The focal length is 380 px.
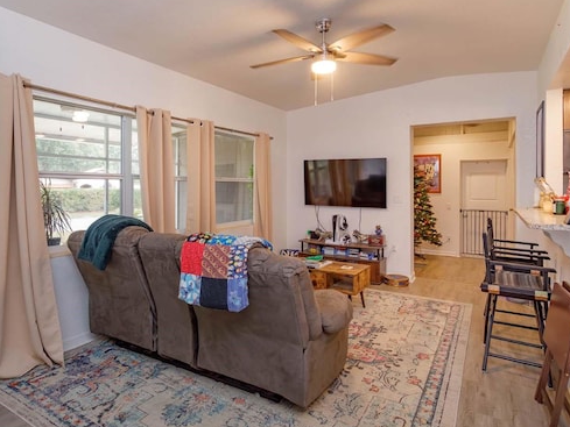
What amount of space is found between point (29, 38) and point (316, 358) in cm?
306

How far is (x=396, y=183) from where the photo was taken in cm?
538

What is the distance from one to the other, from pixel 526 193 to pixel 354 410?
12.0 feet

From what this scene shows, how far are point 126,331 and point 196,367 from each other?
2.38ft

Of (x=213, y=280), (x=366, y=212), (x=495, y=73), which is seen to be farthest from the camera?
(x=366, y=212)

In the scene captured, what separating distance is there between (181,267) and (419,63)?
354 cm

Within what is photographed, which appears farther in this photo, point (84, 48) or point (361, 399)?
point (84, 48)

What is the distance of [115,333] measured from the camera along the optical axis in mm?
2910

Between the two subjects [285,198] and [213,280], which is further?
[285,198]

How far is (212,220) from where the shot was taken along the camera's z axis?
14.3 feet

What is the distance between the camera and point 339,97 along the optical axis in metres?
5.54

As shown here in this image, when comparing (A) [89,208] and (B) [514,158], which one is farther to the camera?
(B) [514,158]

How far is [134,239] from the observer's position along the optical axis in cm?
250

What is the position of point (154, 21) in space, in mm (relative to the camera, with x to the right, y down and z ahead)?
(-1031, -1513, 2892)

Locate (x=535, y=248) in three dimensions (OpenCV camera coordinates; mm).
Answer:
(2925, 414, 4730)

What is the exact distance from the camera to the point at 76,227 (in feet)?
10.4

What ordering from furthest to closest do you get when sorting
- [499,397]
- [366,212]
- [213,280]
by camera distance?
[366,212] > [499,397] > [213,280]

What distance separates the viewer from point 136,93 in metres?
3.55

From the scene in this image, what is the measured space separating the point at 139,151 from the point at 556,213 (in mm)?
3310

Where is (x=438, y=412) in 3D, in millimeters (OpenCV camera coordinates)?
(890, 1166, 2285)

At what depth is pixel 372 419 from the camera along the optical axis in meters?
2.18

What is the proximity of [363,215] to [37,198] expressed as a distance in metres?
4.21

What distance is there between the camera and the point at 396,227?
17.7ft
